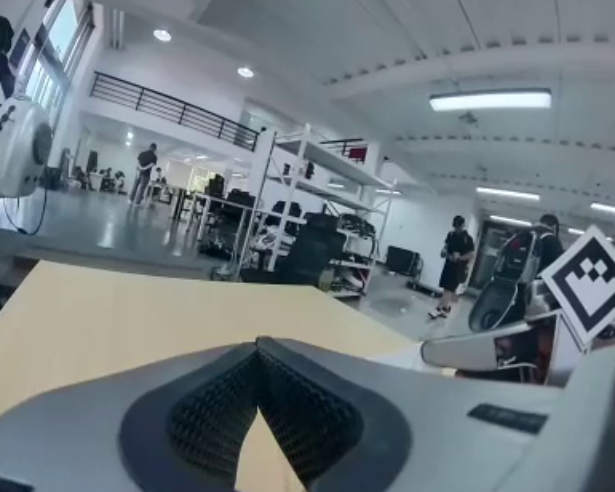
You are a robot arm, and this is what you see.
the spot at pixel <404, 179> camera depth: 547.5 cm
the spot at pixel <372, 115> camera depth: 338.1 cm
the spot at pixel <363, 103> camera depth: 306.0 cm
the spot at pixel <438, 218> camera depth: 542.6 cm
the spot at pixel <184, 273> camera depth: 208.7 cm
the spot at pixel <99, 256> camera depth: 159.1 cm
